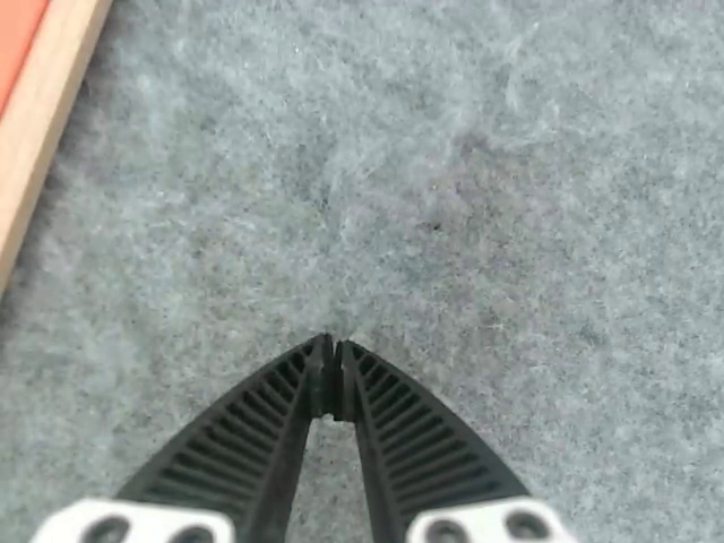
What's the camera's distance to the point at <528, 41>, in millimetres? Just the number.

171

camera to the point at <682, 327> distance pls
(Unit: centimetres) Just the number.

17.5

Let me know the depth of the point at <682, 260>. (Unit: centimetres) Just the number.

17.8

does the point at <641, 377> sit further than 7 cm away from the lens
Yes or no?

Yes.

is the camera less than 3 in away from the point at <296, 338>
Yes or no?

No.

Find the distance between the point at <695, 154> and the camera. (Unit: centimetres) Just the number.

18.4

